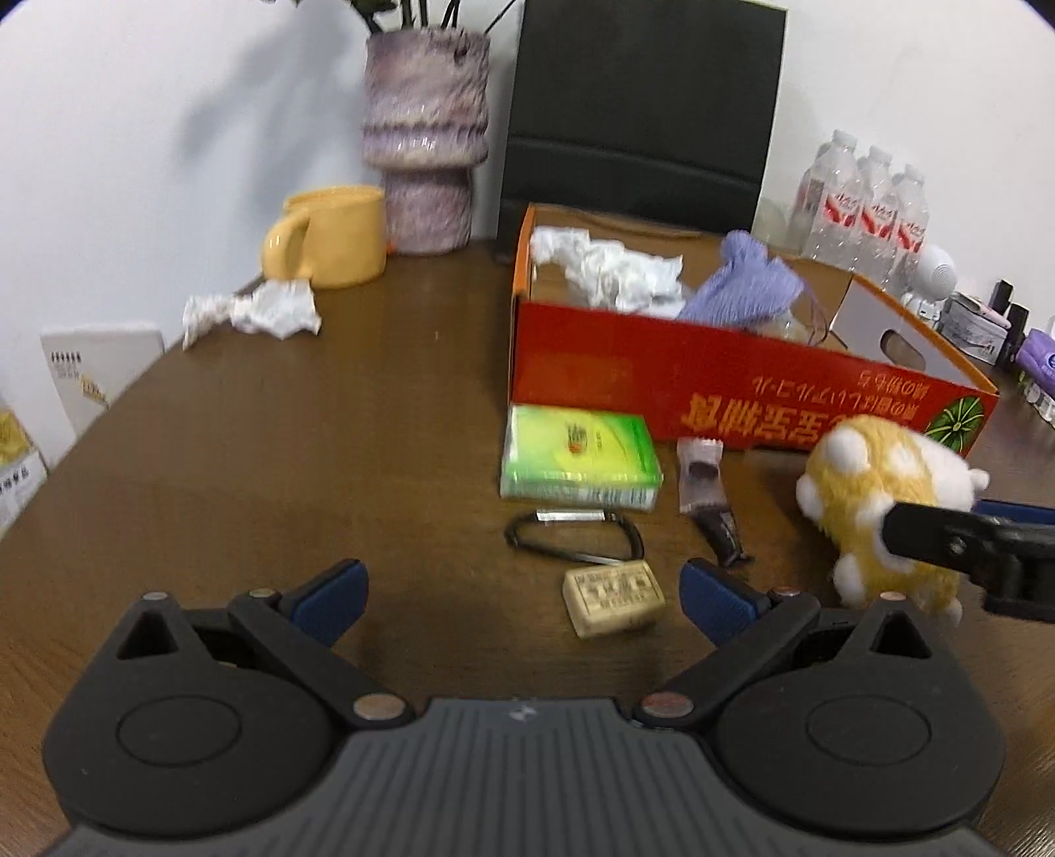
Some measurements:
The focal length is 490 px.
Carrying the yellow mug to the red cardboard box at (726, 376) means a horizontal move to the right in the frame.
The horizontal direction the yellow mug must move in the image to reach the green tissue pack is right.
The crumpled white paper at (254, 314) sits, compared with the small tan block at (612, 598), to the left in the photo.
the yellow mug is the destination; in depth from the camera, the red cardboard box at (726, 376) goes farther
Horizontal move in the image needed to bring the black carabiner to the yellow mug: left.
